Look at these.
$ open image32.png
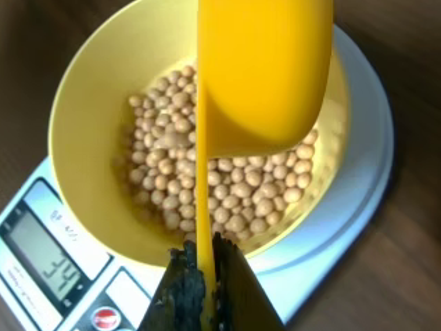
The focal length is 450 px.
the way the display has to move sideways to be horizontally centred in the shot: right.
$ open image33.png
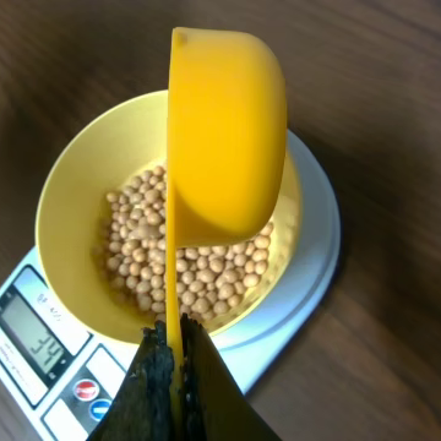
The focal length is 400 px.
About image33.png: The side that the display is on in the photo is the left.
